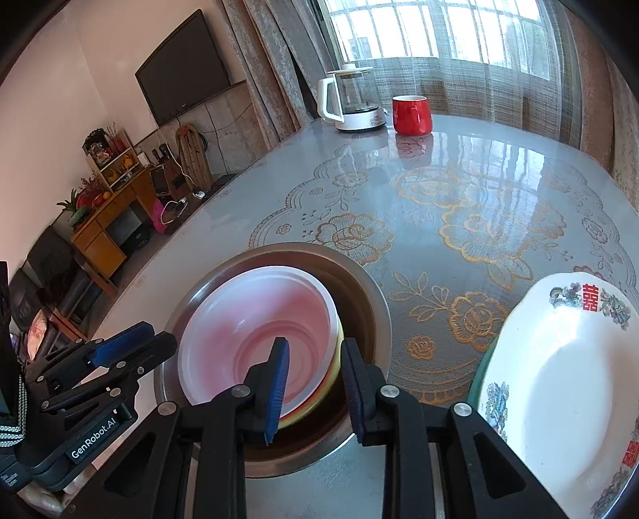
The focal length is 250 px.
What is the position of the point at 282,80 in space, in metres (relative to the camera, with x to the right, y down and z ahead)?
(-0.131, -0.799, 0.746)

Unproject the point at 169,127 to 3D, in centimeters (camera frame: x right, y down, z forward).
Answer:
(-119.6, -124.8, 146.9)

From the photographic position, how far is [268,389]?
0.082m

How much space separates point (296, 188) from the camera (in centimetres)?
38.2

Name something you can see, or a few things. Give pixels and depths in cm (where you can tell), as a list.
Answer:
- red mug (411, 115): 39.4 cm
- flowered plate (567, 383)

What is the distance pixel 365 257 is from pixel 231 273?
0.132 metres

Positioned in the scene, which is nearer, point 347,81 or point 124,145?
point 347,81

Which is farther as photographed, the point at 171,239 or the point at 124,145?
the point at 124,145

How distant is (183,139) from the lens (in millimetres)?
1450

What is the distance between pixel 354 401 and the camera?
0.079 metres

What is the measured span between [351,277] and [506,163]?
0.413 metres

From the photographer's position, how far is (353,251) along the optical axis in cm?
25.5

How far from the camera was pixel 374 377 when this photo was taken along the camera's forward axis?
88mm

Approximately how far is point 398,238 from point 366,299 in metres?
0.129

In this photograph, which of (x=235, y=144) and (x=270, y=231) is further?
(x=235, y=144)

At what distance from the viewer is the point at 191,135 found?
140.4 cm

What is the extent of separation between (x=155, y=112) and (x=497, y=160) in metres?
2.235

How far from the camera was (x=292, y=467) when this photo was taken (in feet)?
0.305
